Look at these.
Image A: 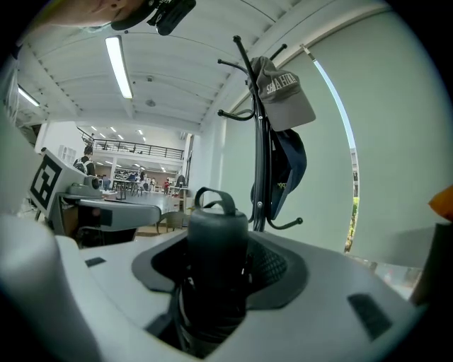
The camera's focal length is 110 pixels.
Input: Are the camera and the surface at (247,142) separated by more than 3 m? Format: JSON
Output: {"estimate": false}
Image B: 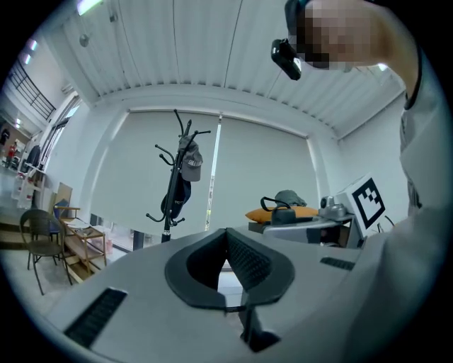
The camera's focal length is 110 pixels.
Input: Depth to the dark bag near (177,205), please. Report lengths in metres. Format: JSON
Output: {"estimate_m": 0.58}
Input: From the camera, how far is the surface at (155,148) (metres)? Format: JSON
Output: {"estimate_m": 1.26}
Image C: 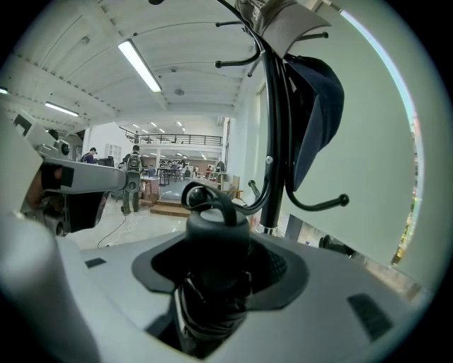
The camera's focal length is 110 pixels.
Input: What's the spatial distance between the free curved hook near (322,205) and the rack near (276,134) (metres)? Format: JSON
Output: {"estimate_m": 0.14}
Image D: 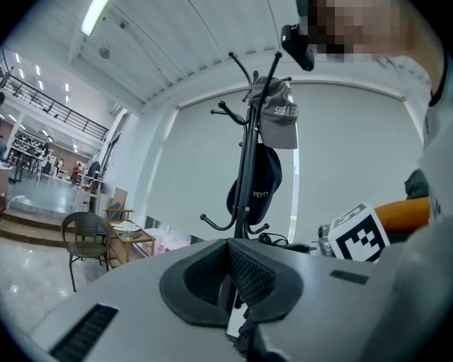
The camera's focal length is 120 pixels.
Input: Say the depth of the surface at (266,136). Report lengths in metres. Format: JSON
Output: {"estimate_m": 0.34}
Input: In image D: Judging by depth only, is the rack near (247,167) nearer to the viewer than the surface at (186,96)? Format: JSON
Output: {"estimate": true}
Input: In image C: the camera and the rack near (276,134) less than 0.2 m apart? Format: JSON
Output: {"estimate": true}
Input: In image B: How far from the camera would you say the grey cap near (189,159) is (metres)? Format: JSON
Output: {"estimate_m": 0.58}
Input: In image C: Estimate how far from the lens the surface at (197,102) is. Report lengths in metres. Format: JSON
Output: {"estimate_m": 2.43}
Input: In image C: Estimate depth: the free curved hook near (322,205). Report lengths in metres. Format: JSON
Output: {"estimate_m": 0.14}
